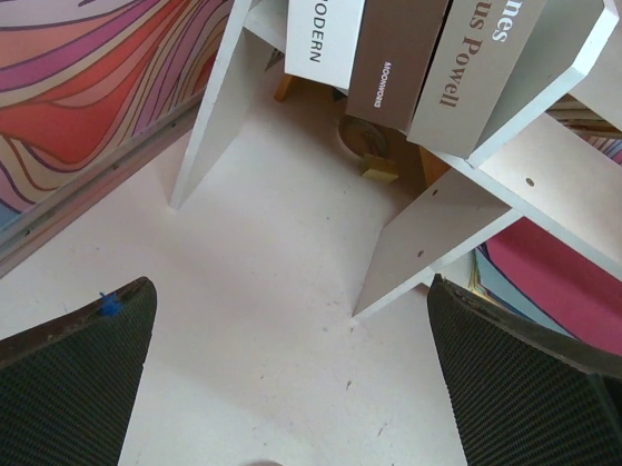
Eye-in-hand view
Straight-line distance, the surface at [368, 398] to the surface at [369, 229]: 8.8 inches.
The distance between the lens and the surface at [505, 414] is 3.8 inches.
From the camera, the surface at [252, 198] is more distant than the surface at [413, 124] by 10.0 inches.
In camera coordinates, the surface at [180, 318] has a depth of 16.6 inches.
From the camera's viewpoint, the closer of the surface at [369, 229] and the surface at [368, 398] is the surface at [368, 398].
